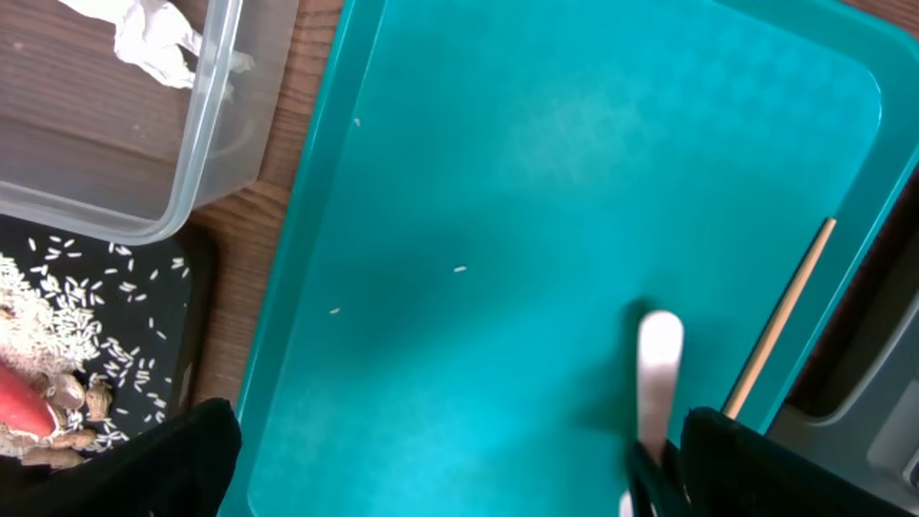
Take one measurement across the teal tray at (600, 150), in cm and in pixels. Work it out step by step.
True span ≈ 31.8 cm
Opposite edges: (277, 258), (860, 258)
Span in the image = 860 - 277 = 583 px
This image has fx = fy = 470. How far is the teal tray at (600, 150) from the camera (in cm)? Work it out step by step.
Depth = focal length × true span / span in the image = 470 × 31.8 / 583 = 25.6 cm
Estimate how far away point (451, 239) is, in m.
0.259
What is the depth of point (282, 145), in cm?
24.7
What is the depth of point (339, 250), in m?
0.258
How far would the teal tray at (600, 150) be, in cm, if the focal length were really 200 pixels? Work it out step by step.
Depth = focal length × true span / span in the image = 200 × 31.8 / 583 = 10.9 cm
